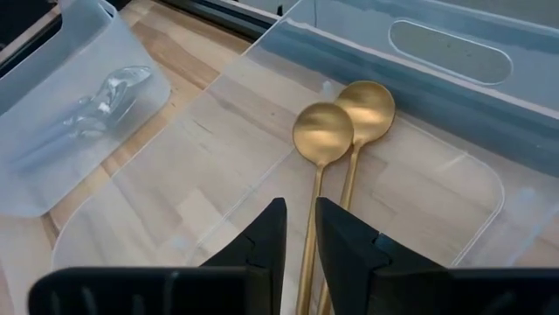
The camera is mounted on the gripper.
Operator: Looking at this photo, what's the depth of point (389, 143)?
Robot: Approximately 18.1 centimeters.
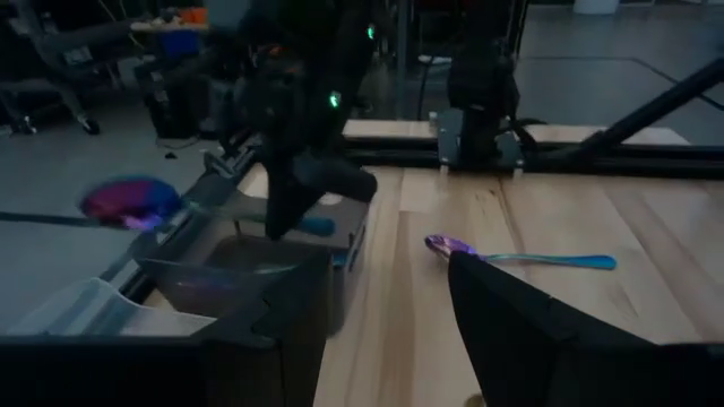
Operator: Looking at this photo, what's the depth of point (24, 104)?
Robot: Approximately 304.5 centimeters.
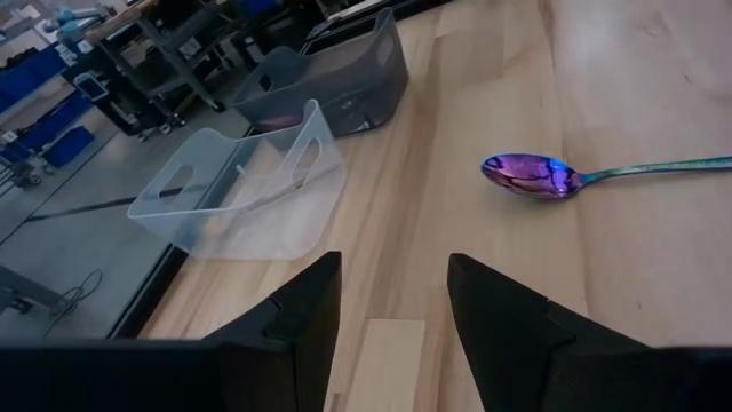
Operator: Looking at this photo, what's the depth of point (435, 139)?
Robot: Approximately 36.5 centimeters.
